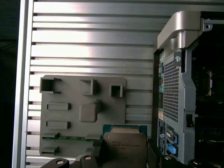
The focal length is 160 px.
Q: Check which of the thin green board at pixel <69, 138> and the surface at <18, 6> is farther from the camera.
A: the surface at <18, 6>
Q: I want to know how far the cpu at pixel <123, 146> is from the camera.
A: roughly 15.0 centimetres
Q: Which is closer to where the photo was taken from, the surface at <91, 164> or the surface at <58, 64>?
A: the surface at <91, 164>
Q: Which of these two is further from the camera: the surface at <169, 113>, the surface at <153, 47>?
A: the surface at <153, 47>
